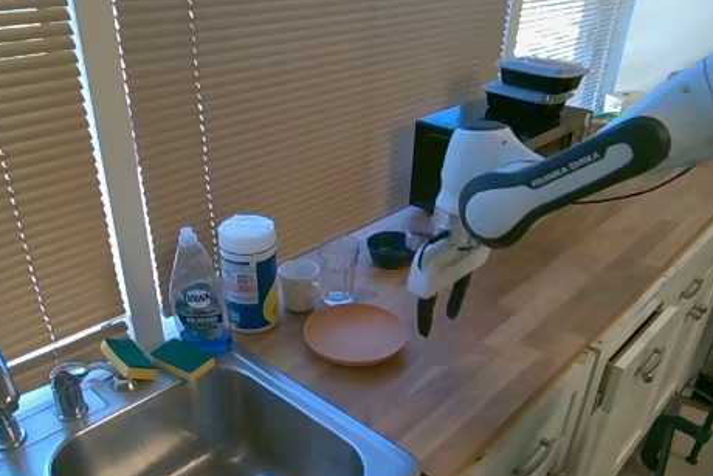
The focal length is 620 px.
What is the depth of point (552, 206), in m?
0.76
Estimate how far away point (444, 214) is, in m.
0.94
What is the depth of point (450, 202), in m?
0.93
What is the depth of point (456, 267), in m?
0.99
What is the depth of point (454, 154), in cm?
89.6
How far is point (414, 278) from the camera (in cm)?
95.0
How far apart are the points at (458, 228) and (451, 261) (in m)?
0.06
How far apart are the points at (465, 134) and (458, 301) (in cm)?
31.5
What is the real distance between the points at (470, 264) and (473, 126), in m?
0.24
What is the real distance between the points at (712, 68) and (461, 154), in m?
0.31
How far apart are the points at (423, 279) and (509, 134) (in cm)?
23.9
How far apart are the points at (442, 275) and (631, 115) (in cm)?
35.4
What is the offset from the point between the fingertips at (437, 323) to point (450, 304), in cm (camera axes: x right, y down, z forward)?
2.6, -3.2, 1.8
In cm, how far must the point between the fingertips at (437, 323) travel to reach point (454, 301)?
5.0
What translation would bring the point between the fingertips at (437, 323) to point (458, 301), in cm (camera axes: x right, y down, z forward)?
3.6, -3.7, 0.3
